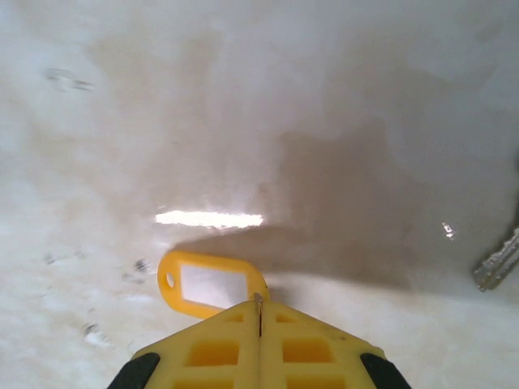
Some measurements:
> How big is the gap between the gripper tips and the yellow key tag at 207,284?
30mm
